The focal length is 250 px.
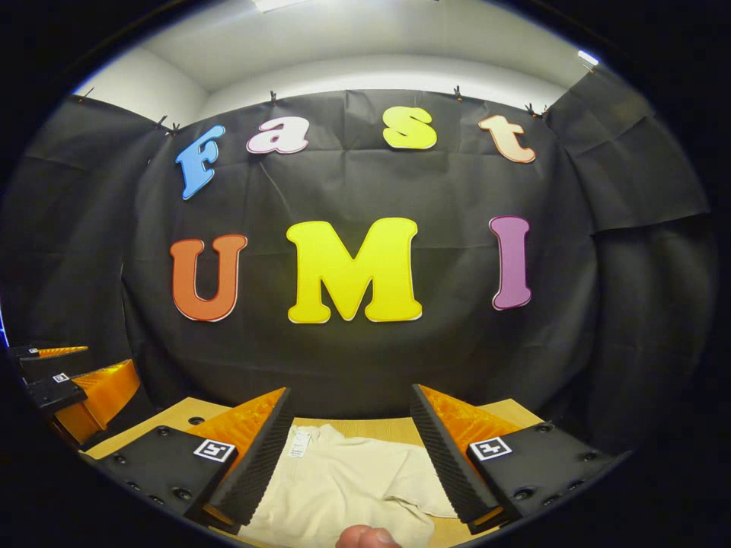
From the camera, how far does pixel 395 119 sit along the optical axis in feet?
2.34

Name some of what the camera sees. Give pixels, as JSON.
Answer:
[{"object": "garment", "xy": [345, 487]}]

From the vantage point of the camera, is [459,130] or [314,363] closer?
[314,363]

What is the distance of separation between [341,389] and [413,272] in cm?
42.4

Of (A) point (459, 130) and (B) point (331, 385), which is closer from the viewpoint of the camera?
(B) point (331, 385)

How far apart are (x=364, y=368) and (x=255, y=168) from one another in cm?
79.1

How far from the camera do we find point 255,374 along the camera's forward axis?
2.047 feet

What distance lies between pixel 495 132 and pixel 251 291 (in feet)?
3.55

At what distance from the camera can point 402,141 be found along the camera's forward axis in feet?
2.31

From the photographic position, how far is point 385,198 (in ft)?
2.22

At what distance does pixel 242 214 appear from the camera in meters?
0.67

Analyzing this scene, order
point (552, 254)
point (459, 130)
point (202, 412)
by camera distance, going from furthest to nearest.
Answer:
1. point (459, 130)
2. point (552, 254)
3. point (202, 412)

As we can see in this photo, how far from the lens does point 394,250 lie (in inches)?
25.59

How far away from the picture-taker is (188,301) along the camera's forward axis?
0.64m

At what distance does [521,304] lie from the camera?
627mm

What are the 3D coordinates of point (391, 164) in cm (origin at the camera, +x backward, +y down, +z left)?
(-69.2, -39.3, -8.3)

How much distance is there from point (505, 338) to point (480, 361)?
0.365ft

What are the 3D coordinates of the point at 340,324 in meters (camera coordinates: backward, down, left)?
(-0.636, 0.154, 0.066)
